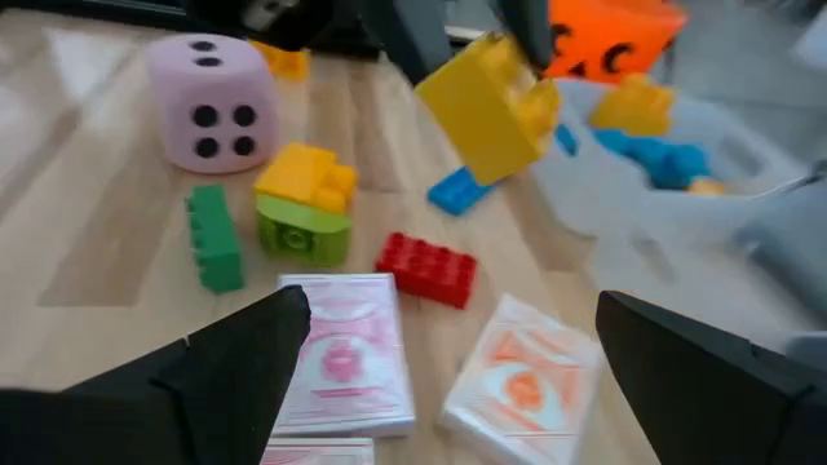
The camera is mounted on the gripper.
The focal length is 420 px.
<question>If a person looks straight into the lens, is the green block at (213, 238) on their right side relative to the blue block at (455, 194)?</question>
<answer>yes</answer>
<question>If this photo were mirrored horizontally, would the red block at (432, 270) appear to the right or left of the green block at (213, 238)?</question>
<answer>left</answer>
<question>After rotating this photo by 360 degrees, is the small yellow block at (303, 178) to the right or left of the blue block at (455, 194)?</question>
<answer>left</answer>
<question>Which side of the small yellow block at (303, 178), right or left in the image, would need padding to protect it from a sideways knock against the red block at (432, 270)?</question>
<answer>right</answer>
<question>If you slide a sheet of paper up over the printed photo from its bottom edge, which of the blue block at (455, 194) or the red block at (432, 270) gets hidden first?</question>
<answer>the red block</answer>
